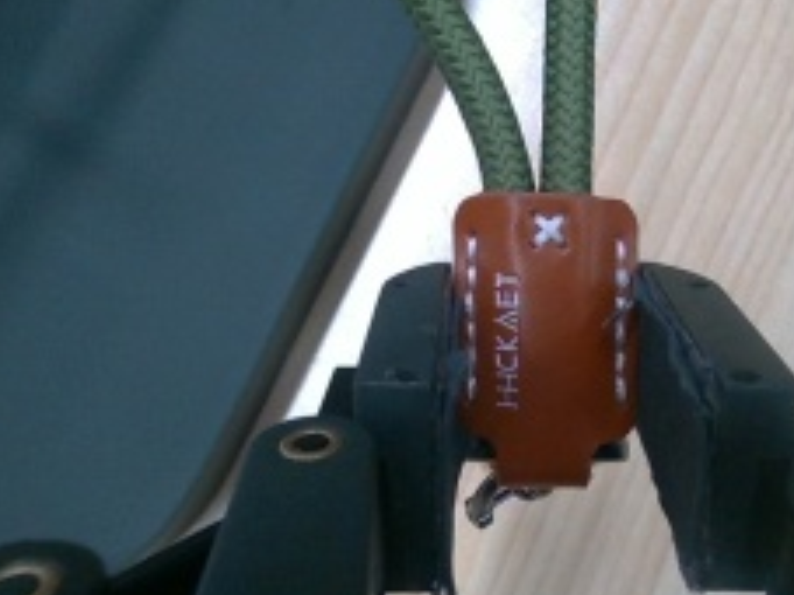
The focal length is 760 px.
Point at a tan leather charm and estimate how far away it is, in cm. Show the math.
Position in the image: (543, 243)
Edge pixels: (545, 194), (545, 484)
Apparent span = 484 - 194 = 290 px
True span: about 4.0 cm
Depth = focal length * true span / apparent span = 760 * 4.0 / 290 = 10.5 cm
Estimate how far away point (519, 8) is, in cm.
24.2
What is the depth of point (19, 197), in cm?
23.4
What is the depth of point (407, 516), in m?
0.08
